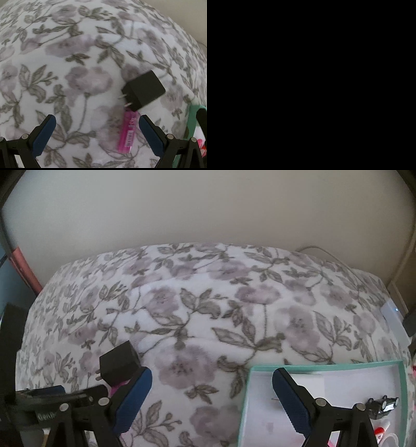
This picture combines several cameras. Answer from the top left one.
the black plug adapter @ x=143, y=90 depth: 0.114 meters
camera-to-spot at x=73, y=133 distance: 0.121 meters
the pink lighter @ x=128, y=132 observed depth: 0.123 meters
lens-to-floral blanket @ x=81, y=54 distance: 0.149 meters
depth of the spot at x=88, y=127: 0.126 meters
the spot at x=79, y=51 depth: 0.148 meters
